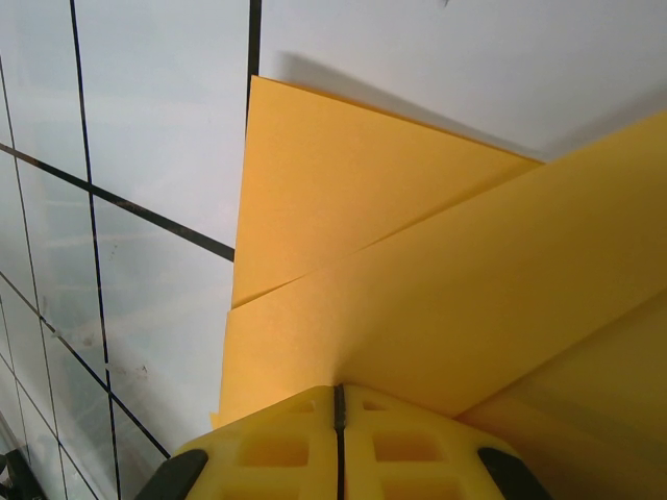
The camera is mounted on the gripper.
Report the depth value at the paper near (313,208). Reply in plain English.
From where the picture was taken, the paper near (313,208) is about 0.087 metres away.
Is pixel (107,267) nearer to the camera than pixel (374,270), or the other way round? Reply in plain English.
Between pixel (374,270) and pixel (107,267), the one that comes first in depth is pixel (374,270).
Is pixel (221,449) nearer to the camera than pixel (98,16), or the other way round? Reply in plain English.
Of the two, pixel (98,16) and pixel (221,449), the one nearest the camera is pixel (221,449).
Find the distance between pixel (107,267) and the paper near (313,208). Reply in plain English.
In the real scene, pixel (107,267) and the paper near (313,208) are separated by 0.122 metres, point to point.
Compute the depth of pixel (262,440) in camera coordinates. Reply in plain English.
Relative to the camera, pixel (262,440) sits at a depth of 0.069 metres.
Need depth of pixel (295,193) from the camera. Reply in plain English.
The range from the camera to pixel (295,193) is 0.090 metres.
